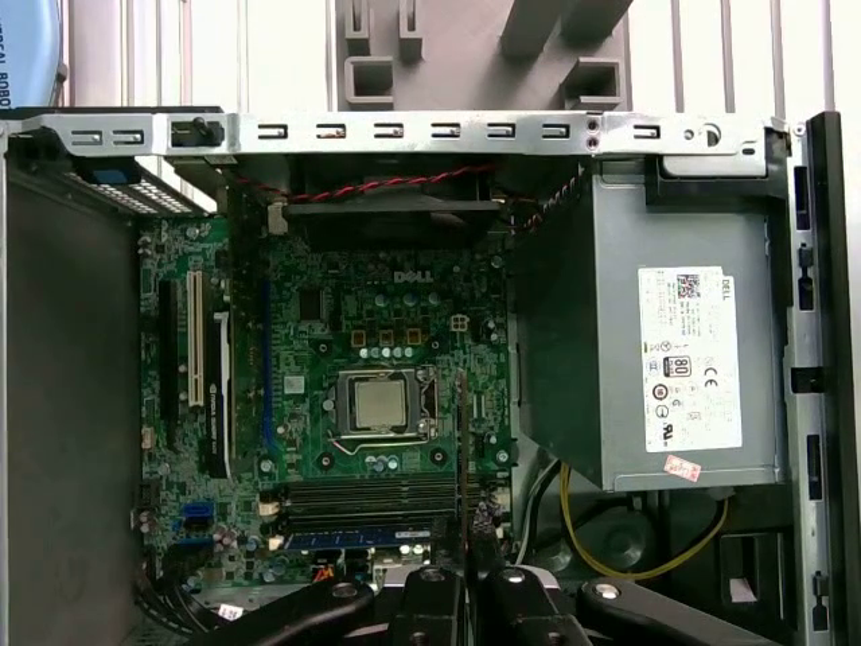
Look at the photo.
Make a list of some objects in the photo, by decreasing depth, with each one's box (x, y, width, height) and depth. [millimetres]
1. green motherboard: [135, 218, 378, 373], 354 mm
2. gray power supply: [517, 162, 267, 329], 224 mm

